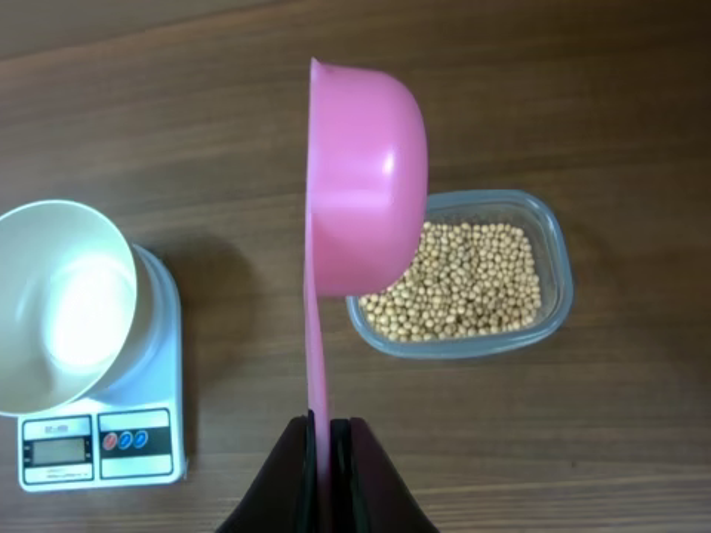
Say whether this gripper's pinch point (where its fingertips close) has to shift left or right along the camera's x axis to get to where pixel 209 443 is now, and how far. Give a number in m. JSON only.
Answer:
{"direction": "left", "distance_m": 0.122}

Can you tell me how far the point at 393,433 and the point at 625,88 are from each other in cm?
38.0

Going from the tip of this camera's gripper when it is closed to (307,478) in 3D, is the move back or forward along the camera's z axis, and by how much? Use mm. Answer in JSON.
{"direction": "back", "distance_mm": 26}

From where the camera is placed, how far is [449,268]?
382 mm

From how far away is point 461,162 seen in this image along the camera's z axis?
17.88 inches

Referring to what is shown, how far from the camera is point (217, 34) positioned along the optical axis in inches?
20.58

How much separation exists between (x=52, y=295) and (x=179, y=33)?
1.050ft

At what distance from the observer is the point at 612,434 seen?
383 mm

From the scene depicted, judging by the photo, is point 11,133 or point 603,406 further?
point 11,133

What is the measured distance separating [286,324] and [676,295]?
0.33 m

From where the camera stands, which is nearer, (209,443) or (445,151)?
(209,443)

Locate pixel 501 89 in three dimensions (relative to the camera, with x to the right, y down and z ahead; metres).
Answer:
(0.140, -0.171, 0.469)

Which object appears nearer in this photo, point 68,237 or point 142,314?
point 142,314

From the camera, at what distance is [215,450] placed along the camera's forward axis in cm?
40.8

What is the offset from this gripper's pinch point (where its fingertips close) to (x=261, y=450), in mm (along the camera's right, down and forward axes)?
(-75, 123, 310)

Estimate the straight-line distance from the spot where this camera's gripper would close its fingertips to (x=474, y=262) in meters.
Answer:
0.32

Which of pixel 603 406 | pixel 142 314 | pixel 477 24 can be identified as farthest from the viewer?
pixel 477 24

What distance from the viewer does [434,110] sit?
1.544 ft

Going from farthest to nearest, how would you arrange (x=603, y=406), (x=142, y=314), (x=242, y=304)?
(x=242, y=304) → (x=603, y=406) → (x=142, y=314)

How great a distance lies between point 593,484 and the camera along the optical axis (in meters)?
0.38

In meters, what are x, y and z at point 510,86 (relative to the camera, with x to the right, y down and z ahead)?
(0.148, -0.174, 0.469)

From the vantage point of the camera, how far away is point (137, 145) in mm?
497

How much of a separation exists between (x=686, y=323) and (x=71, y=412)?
523mm

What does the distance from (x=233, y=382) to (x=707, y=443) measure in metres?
0.38

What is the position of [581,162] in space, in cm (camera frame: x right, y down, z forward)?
(20.3, -9.4, 44.3)

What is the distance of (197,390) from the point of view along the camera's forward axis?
423 mm

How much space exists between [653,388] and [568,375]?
0.06 metres
